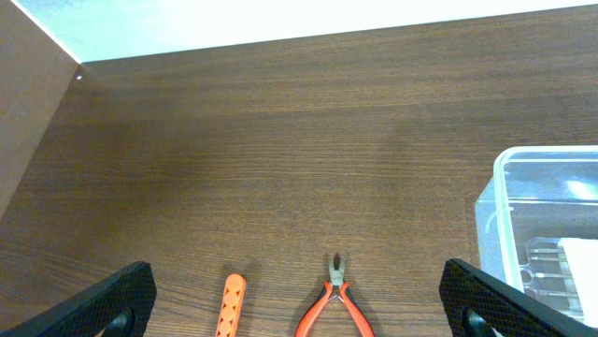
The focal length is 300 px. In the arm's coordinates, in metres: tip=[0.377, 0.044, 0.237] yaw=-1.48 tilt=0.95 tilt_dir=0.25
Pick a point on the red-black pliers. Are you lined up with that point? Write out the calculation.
Red-black pliers: at (337, 285)
Going straight down, the gripper lands at: (348, 310)
Error right in the picture ≈ -0.010 m
Error up in the picture ≈ 0.025 m
Picture right, in the arm's axes = (cos(yaw), sin(yaw)) = (cos(-1.48), sin(-1.48)) = (0.091, -0.996)
Picture up, in the arm's axes = (-sin(yaw), cos(yaw)) = (0.996, 0.091)
Move = error right × picture right + error up × picture up = -0.010 × (0.091, -0.996) + 0.025 × (0.996, 0.091) = (0.024, 0.012) m
New position = tip + move = (0.377, 0.044) + (0.024, 0.012) = (0.401, 0.056) m
Length of the move = √(0.024² + 0.012²) = 0.027 m
Lined up (within 0.02 m)? 0.027 ≥ 0.02, so no
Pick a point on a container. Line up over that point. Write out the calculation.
Container: at (536, 205)
Going straight down, the gripper lands at: (348, 310)
Error right in the picture ≈ 0.202 m
Error up in the picture ≈ 0.099 m
Picture right, in the arm's axes = (cos(yaw), sin(yaw)) = (cos(-1.48), sin(-1.48)) = (0.091, -0.996)
Picture up, in the arm's axes = (-sin(yaw), cos(yaw)) = (0.996, 0.091)
Move = error right × picture right + error up × picture up = 0.202 × (0.091, -0.996) + 0.099 × (0.996, 0.091) = (0.117, -0.192) m
New position = tip + move = (0.377, 0.044) + (0.117, -0.192) = (0.494, -0.148) m
Length of the move = √(0.117² + (-0.192)²) = 0.225 m
Lined up before the move (within 0.02 m)? 0.225 ≥ 0.02, so no
